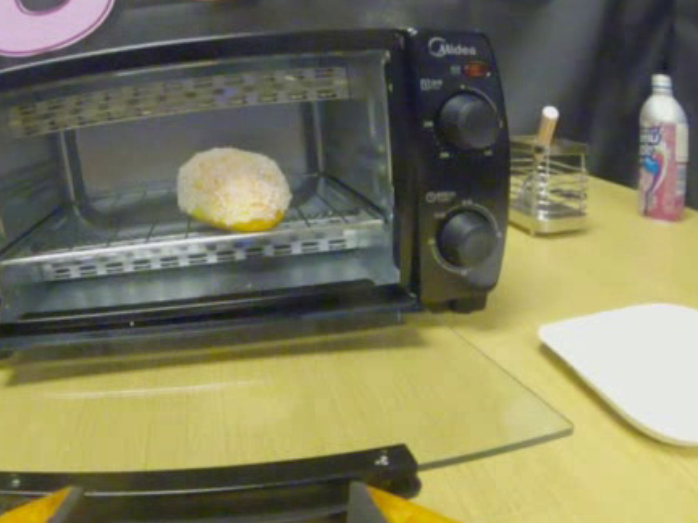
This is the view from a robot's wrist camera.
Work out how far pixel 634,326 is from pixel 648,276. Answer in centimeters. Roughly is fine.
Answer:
14
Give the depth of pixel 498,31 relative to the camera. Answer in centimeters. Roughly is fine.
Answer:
74
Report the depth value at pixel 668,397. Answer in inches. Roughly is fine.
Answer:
9
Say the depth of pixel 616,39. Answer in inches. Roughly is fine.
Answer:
31
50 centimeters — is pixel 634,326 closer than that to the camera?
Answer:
yes
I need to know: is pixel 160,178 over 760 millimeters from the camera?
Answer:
no
